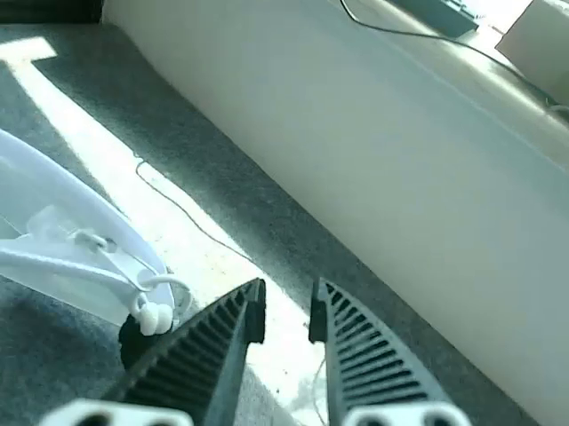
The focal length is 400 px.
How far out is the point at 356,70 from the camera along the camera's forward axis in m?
0.400

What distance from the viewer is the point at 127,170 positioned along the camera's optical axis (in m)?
0.464

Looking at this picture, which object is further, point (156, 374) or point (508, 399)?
point (508, 399)

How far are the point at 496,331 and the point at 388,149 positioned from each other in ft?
0.753

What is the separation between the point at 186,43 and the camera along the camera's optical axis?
54.0 centimetres

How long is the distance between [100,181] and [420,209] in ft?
1.142

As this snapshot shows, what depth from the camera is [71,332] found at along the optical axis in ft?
1.062

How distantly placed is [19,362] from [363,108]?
372 millimetres

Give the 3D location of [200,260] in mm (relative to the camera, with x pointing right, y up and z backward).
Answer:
(-99, -49, -419)

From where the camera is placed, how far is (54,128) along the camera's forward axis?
46.5 cm

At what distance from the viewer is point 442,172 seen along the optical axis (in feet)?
1.295

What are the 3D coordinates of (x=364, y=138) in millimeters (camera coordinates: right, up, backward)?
(75, 81, -433)

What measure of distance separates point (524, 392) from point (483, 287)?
134 millimetres

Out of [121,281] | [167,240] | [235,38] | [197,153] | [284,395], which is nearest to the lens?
[121,281]

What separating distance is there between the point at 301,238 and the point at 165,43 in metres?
0.338

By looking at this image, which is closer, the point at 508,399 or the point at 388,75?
the point at 388,75

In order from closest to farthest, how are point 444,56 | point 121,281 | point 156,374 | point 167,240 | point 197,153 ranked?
point 156,374 → point 121,281 → point 444,56 → point 167,240 → point 197,153

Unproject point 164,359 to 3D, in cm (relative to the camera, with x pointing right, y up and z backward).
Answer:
(-2.9, -3.2, -8.9)

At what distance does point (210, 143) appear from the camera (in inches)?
21.91

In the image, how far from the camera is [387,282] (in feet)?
1.646

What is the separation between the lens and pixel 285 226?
50.3 cm

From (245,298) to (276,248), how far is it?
0.355m

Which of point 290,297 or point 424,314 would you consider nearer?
point 290,297
